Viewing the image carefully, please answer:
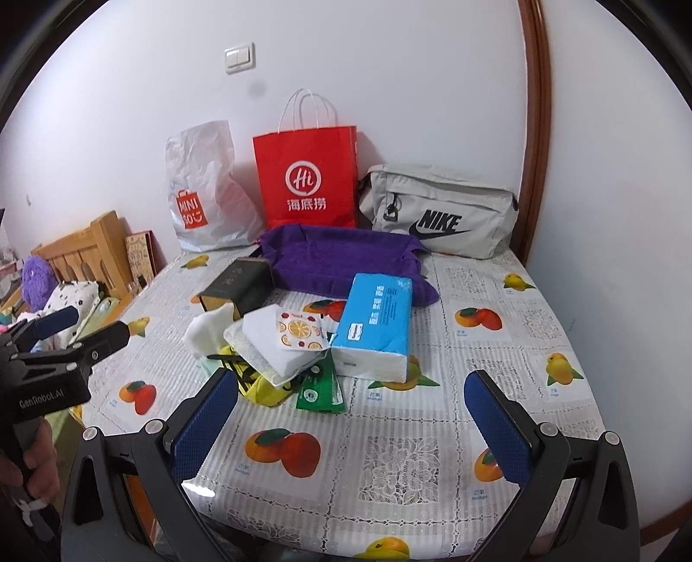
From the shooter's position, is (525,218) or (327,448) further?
(525,218)

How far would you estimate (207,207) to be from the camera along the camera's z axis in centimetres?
52.8

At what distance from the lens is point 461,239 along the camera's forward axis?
1.787 ft

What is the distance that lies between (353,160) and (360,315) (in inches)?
15.82

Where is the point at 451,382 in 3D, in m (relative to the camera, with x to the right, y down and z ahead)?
(0.126, 0.112, 0.307)

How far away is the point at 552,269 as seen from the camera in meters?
0.564

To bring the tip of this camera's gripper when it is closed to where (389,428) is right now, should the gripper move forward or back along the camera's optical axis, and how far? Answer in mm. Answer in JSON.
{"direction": "forward", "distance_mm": 133}

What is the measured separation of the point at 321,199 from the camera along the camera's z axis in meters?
0.597

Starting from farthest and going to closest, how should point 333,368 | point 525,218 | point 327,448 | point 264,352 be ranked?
1. point 525,218
2. point 333,368
3. point 264,352
4. point 327,448

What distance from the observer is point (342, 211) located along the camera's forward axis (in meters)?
0.611

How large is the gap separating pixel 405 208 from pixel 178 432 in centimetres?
56.6

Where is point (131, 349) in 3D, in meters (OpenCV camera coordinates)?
(-0.394, 0.100, 0.347)

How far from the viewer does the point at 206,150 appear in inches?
18.31

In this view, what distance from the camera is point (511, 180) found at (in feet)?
2.043

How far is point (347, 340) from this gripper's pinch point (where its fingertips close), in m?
0.172

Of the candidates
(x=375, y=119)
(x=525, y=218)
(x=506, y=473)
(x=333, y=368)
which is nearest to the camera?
(x=506, y=473)

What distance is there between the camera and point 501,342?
354 mm

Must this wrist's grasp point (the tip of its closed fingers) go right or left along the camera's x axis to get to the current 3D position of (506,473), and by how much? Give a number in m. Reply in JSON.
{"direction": "right", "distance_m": 0.050}

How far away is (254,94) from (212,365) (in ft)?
2.208

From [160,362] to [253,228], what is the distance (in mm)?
411

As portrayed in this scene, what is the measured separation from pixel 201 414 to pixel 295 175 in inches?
23.18

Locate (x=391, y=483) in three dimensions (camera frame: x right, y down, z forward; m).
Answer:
(0.038, 0.183, 0.208)

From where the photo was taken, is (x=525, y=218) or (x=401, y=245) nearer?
(x=401, y=245)

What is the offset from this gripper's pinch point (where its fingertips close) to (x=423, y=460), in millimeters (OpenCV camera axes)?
(72, 134, 97)

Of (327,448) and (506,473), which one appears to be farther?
(327,448)

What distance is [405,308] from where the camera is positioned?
1.115 ft

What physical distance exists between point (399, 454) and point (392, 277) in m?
0.248
